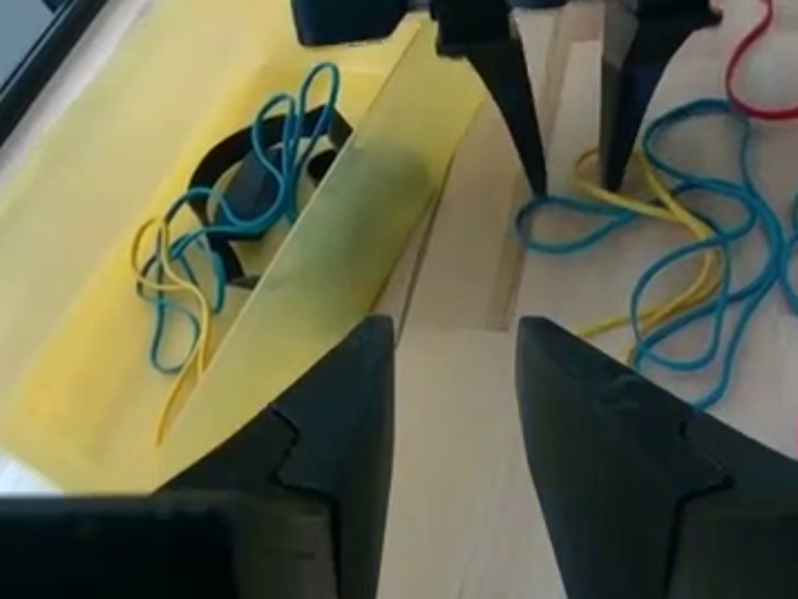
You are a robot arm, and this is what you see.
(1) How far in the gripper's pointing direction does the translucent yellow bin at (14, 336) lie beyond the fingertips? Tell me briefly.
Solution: Roughly 218 mm.
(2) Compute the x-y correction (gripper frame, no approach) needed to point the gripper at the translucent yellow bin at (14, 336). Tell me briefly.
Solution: Shift 197 mm left and 120 mm down.
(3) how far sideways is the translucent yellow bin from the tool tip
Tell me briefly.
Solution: Around 197 mm left.
